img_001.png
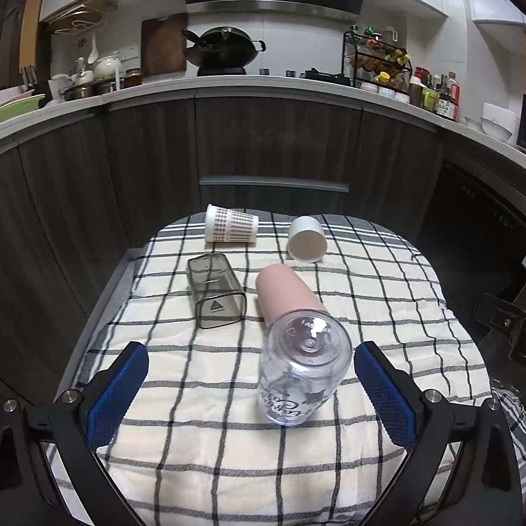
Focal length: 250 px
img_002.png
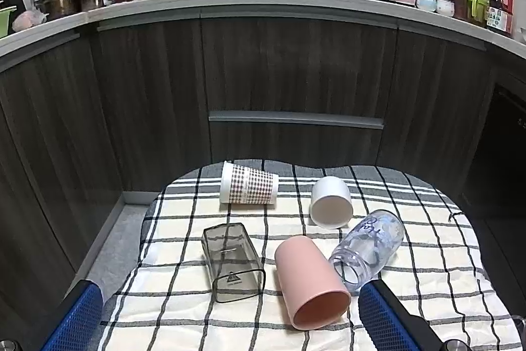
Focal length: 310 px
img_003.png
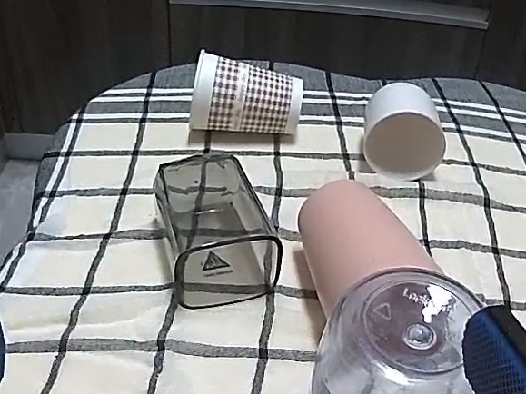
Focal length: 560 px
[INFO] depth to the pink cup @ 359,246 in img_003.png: 30.8 cm
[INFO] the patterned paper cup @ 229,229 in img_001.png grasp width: 6.0 cm
